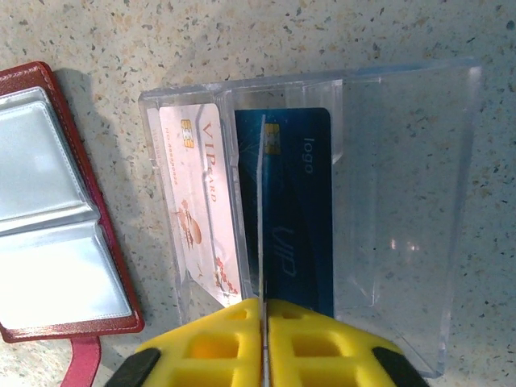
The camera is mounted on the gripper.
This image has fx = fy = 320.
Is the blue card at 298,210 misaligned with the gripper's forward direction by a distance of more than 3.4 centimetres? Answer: No
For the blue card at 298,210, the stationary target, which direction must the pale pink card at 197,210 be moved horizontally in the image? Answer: Right
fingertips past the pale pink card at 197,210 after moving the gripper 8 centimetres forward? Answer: Yes
